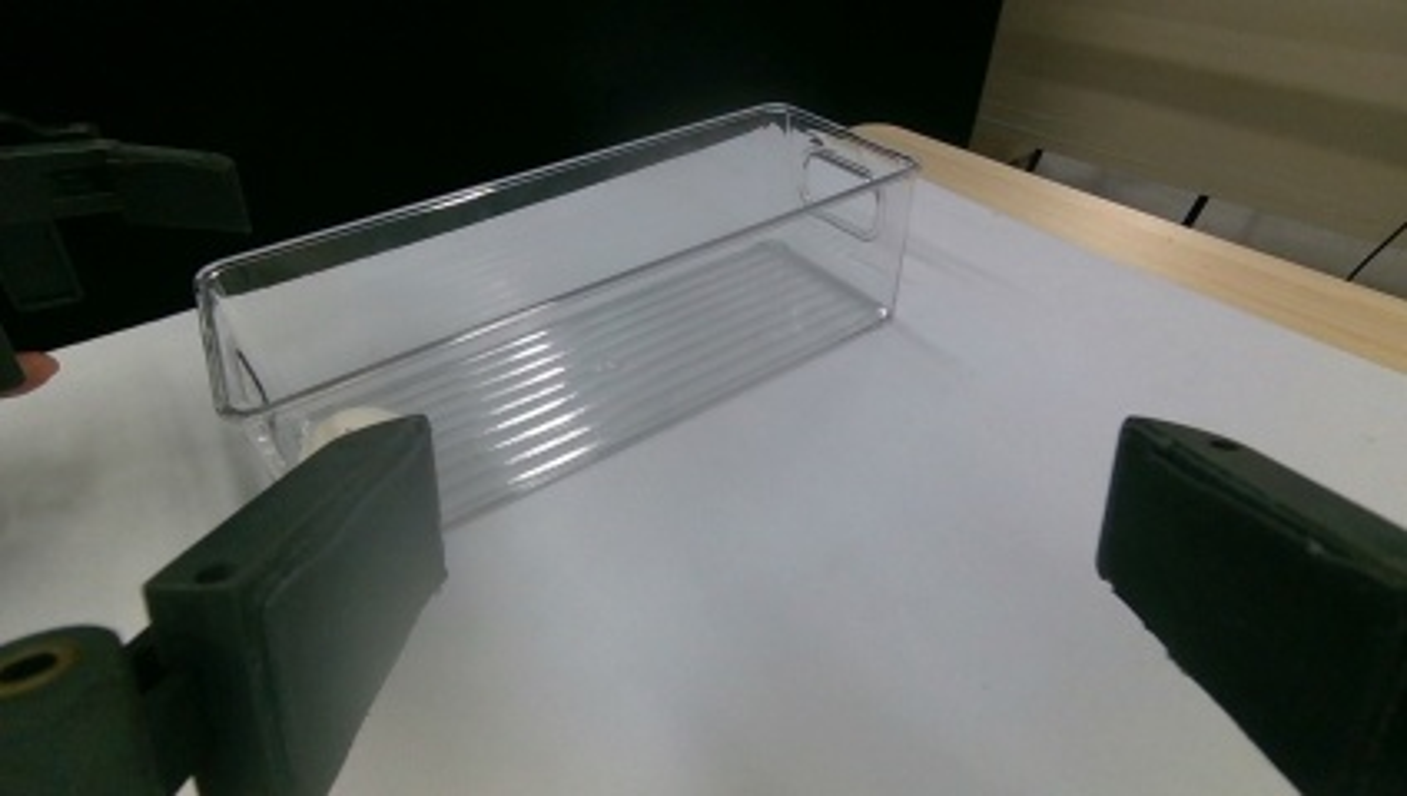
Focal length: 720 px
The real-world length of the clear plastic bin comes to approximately 24.6 centimeters.
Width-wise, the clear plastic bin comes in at 12.1 centimeters.
